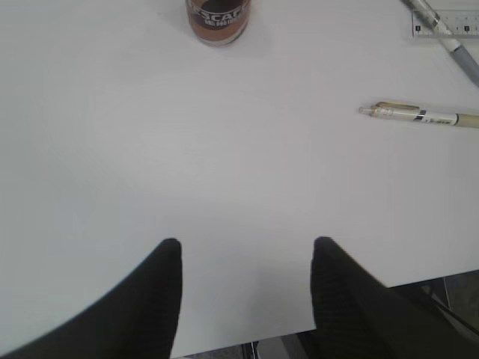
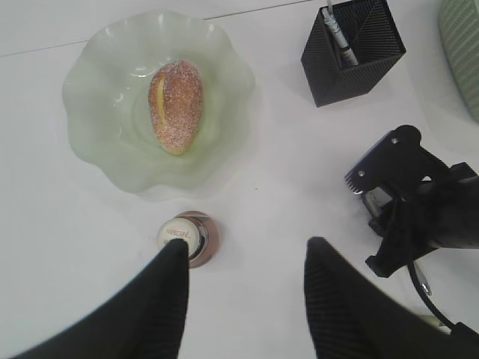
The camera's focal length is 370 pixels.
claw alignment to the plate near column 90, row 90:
Left: 7.2 inches, up: 0.0 inches
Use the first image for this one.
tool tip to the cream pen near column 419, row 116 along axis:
10.1 inches
